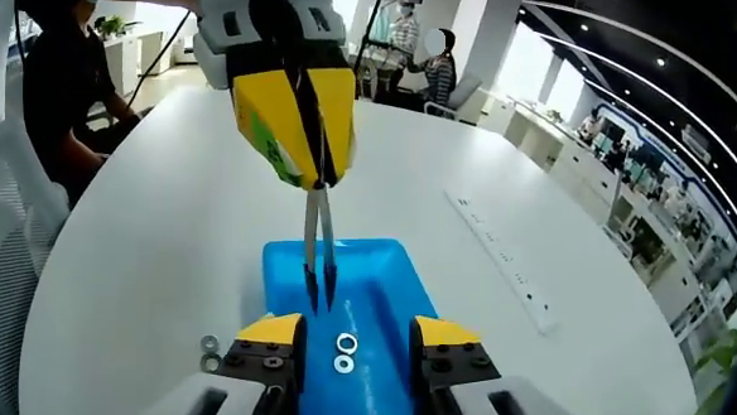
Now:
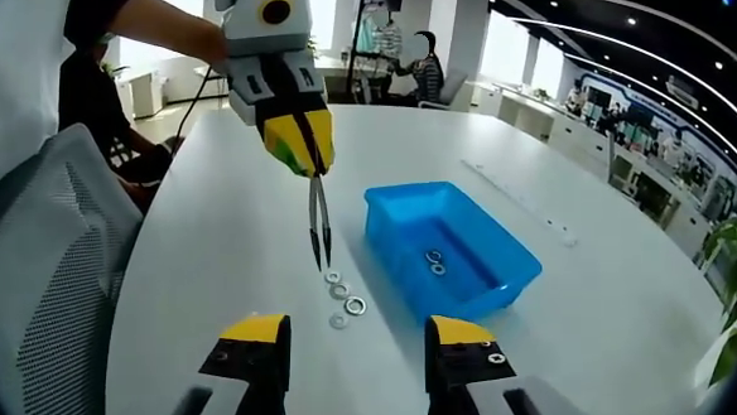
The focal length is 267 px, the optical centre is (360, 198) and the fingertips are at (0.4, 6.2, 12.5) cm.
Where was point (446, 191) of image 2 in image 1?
[390, 250]
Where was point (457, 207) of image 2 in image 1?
[396, 273]
